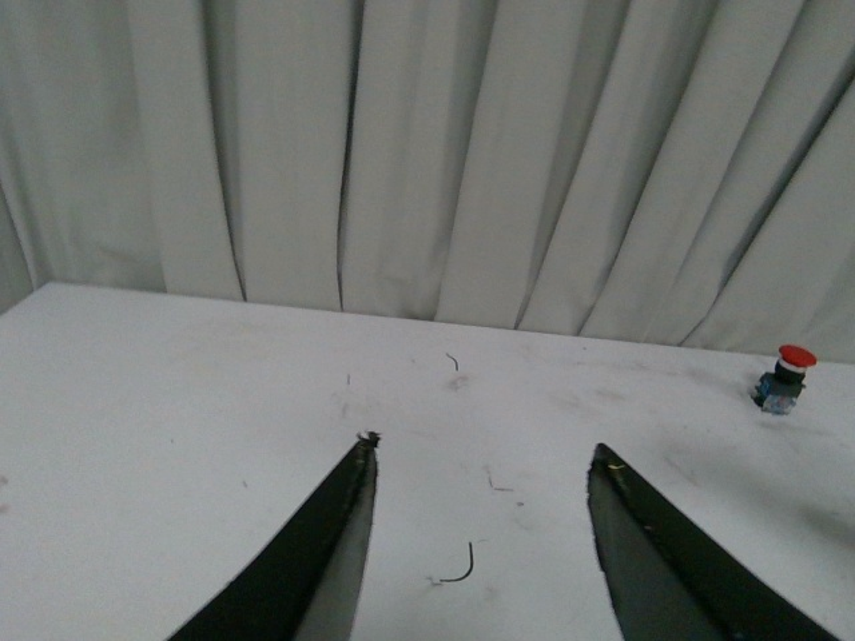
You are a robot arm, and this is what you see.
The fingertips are twenty-eight centimetres off the table.
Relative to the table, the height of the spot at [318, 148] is twenty-one centimetres.
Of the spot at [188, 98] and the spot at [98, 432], the spot at [188, 98] is higher.
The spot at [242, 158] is nineteen centimetres above the table.
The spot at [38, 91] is twenty-three centimetres above the table.
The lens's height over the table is thirty-five centimetres.
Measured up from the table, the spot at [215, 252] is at eight centimetres.
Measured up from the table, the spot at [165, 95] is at twenty-five centimetres.
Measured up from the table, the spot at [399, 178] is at nineteen centimetres.
